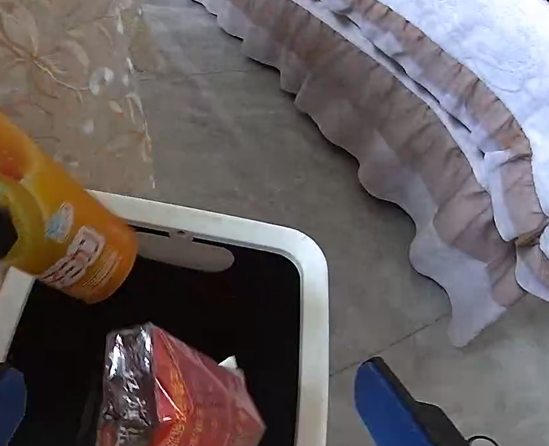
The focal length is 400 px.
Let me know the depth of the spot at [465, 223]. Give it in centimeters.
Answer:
Its depth is about 54.4 centimeters.
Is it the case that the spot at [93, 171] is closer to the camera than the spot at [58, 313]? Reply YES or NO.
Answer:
NO
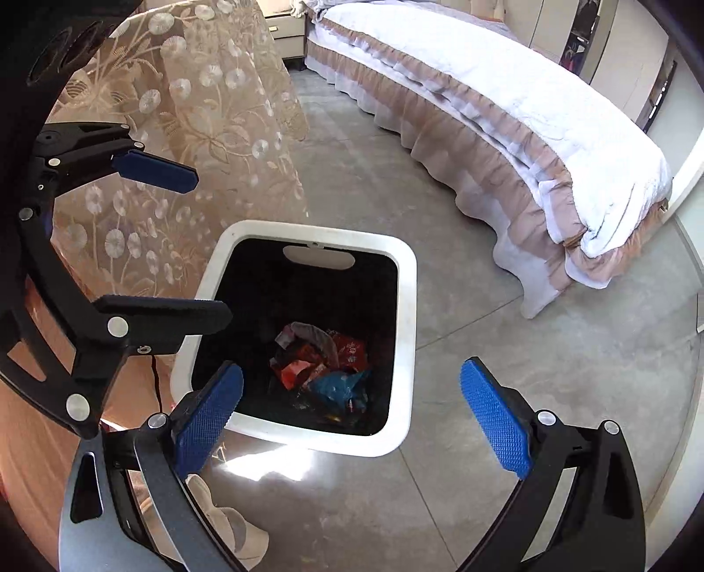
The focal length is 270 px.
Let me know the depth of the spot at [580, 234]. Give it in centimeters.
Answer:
Its depth is about 29.9 centimeters.
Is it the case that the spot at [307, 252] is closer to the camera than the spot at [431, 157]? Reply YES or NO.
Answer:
YES
